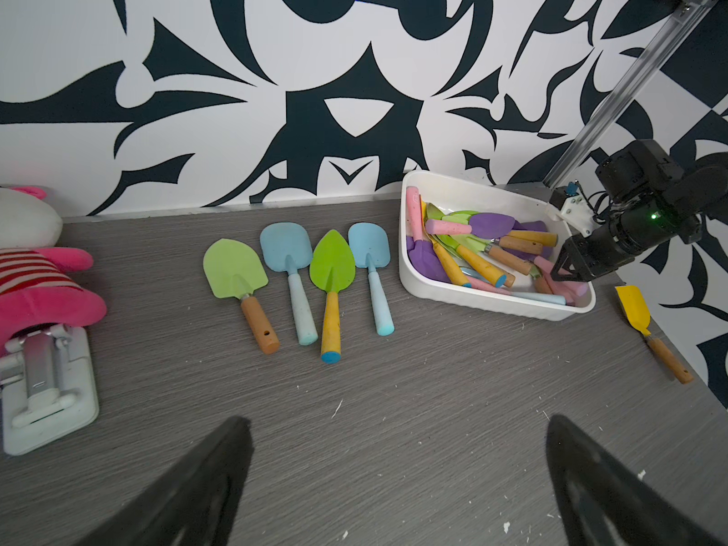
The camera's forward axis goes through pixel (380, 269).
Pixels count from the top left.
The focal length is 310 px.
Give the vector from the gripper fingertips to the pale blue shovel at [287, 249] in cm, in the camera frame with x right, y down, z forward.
(-16.5, -7.1, 39.0)
